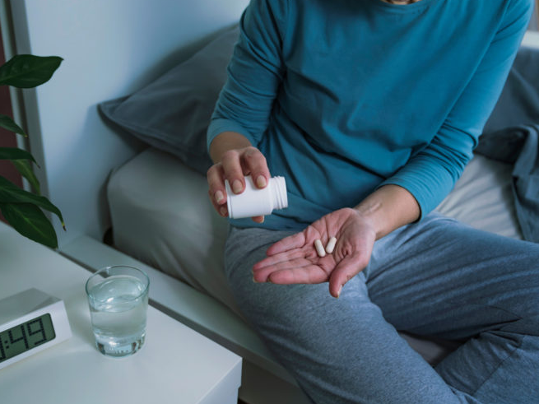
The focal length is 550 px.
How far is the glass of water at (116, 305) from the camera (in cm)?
78.4
